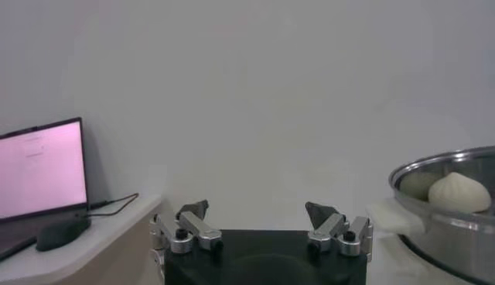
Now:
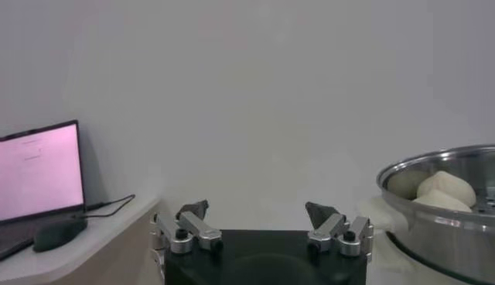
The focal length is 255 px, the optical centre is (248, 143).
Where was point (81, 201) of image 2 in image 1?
[84, 199]
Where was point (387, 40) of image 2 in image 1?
[397, 38]
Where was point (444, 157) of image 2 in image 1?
[458, 158]
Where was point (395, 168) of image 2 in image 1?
[407, 168]
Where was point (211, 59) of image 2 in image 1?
[217, 56]
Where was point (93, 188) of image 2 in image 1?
[97, 186]
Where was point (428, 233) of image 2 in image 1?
[446, 237]
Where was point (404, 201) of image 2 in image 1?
[418, 203]
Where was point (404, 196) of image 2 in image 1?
[418, 197]
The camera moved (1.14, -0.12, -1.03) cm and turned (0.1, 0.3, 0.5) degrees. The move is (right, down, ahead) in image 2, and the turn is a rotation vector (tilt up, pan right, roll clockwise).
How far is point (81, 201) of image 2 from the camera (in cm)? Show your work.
Same point in image 1: (84, 199)
Lens distortion: small
Without the rotation = (84, 199) rotated by (-0.1, -0.3, -0.5) degrees = (83, 201)
Shift in x = 83 - 81 = 2 px, too small to triangulate
Depth by eye ≈ 65.5 cm
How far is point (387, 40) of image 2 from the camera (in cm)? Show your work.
Same point in image 1: (397, 38)
Lens distortion: small
Without the rotation = (397, 38) rotated by (-0.1, -0.3, -0.5) degrees = (394, 38)
Shift in x = 394 - 387 = 7 px, too small to triangulate
Depth by eye ≈ 60.3 cm
